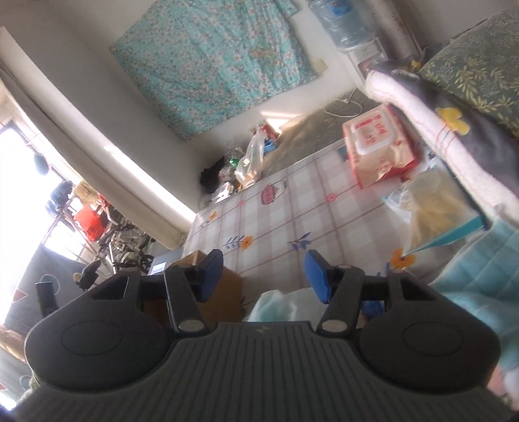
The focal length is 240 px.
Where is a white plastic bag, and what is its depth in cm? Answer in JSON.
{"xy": [249, 167], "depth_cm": 172.7}
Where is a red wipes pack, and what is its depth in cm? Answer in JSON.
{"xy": [379, 147], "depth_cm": 38.7}
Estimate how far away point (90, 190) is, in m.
2.382
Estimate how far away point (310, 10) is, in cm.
128.0
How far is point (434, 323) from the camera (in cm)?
4.9
